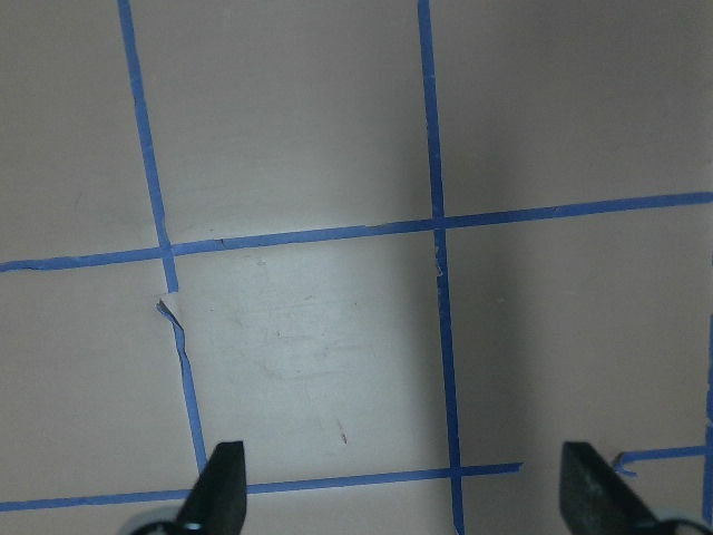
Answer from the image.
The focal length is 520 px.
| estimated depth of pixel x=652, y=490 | 50 cm |
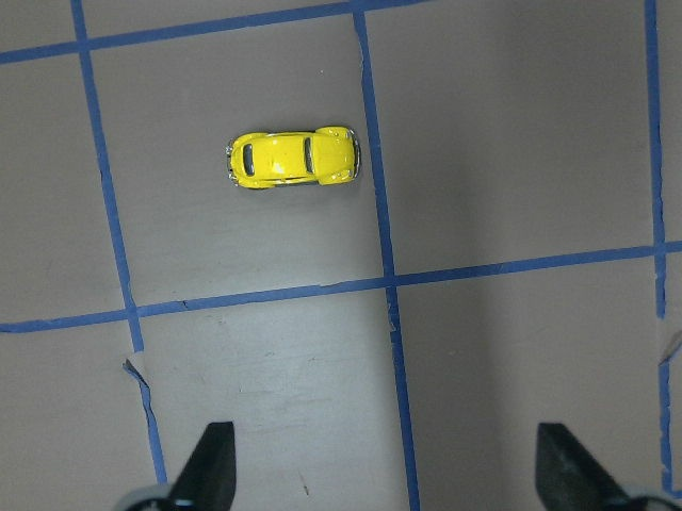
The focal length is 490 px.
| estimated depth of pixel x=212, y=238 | 45 cm |
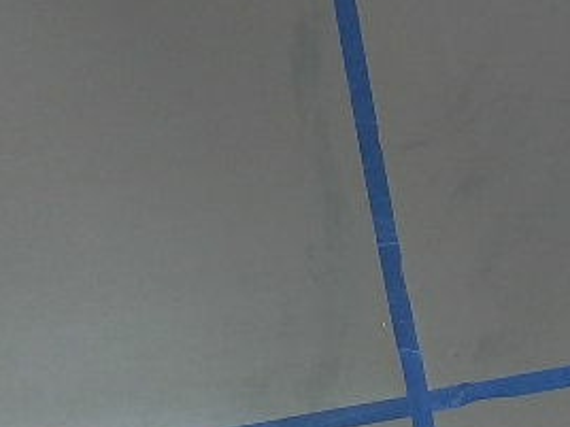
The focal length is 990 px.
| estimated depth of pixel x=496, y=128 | 46 cm |
